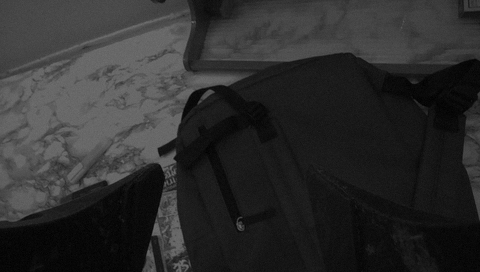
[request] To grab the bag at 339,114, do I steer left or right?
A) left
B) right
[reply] B
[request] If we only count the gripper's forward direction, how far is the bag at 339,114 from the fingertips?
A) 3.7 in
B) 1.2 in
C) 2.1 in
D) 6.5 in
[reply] D
